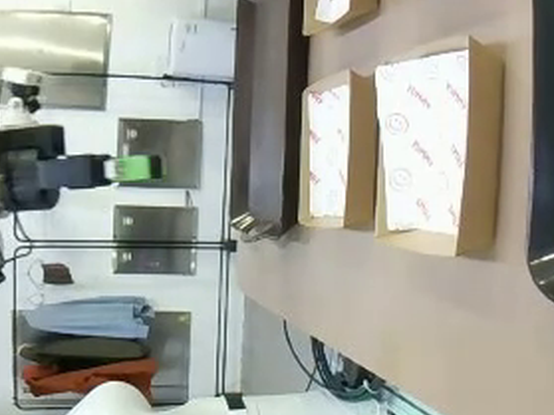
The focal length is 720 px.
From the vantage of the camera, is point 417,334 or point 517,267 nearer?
point 517,267

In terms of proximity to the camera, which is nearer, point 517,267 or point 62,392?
point 517,267

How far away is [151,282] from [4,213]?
11.823 ft

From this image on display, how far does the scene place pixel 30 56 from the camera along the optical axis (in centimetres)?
407.9

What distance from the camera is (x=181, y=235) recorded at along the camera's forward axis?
430.9 centimetres

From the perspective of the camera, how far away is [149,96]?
4256 mm

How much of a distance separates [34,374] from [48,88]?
168.3 centimetres

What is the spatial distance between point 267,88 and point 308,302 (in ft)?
1.03

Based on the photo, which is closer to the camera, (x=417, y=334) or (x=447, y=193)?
(x=447, y=193)

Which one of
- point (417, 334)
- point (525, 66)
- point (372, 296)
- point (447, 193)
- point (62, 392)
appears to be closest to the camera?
point (525, 66)

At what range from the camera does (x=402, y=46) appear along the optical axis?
1.971 ft

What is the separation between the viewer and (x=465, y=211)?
1.493ft

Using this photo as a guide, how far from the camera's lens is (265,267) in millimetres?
987

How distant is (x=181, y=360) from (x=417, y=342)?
3866mm

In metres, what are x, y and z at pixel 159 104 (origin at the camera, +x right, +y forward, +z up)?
(-0.695, 4.266, 0.628)

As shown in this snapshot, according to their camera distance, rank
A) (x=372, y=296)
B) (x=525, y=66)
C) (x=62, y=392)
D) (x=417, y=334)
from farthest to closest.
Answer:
(x=62, y=392) → (x=372, y=296) → (x=417, y=334) → (x=525, y=66)

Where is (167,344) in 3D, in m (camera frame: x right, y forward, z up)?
(-0.660, 4.257, -0.820)

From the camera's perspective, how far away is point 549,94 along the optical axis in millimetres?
369

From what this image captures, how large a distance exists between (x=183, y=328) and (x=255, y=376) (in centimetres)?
52.7

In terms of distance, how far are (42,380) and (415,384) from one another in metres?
3.76

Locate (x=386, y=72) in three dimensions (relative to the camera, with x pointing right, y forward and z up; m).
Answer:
(0.086, 0.563, 0.108)

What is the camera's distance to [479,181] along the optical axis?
1.497 feet

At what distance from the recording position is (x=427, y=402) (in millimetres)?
527
